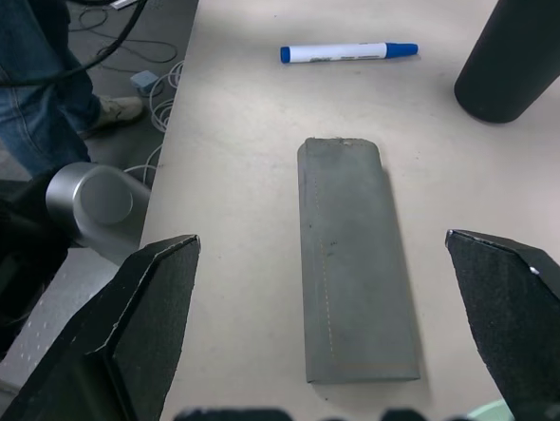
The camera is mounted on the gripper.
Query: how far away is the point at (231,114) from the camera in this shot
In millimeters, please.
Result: approximately 288 millimeters
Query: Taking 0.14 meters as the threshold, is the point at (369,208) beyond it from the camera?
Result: yes
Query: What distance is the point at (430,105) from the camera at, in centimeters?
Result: approximately 30 centimeters
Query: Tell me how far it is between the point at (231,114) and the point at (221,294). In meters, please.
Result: approximately 0.14 meters
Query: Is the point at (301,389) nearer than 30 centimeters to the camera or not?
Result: yes
